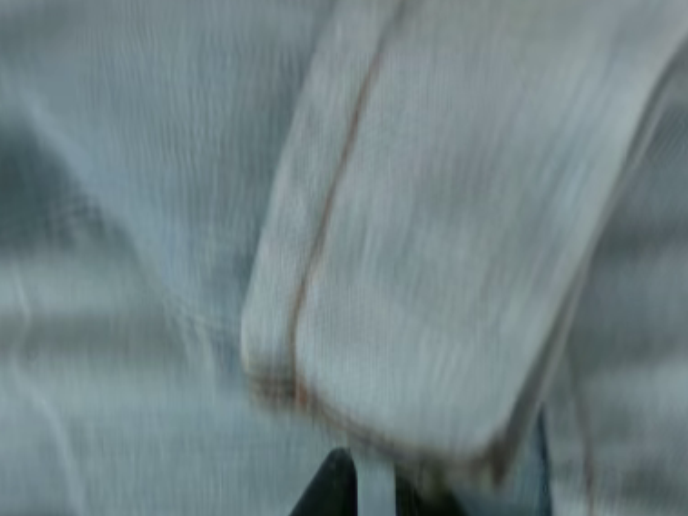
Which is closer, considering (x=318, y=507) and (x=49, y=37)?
(x=318, y=507)

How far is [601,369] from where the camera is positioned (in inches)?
4.55

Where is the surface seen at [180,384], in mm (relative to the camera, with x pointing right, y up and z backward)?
(-39, -30, -143)

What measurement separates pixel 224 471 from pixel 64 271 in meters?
0.06

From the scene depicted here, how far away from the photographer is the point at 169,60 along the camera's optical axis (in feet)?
0.44

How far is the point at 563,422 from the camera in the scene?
0.12 meters

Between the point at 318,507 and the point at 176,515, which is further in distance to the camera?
the point at 176,515

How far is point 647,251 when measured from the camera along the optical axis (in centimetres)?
10.9

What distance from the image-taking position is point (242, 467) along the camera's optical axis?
0.14 metres

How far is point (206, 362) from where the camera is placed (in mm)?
141

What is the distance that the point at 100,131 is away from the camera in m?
0.14

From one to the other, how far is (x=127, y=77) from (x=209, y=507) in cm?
10.2

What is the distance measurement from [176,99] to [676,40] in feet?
0.34

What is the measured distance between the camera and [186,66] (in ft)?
0.44

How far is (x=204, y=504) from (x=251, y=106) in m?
0.09

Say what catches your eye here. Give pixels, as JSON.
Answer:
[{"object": "folded hem", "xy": [447, 209]}]

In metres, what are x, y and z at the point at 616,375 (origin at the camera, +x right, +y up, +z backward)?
(0.055, -0.024, -0.115)

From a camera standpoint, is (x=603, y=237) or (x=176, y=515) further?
(x=176, y=515)
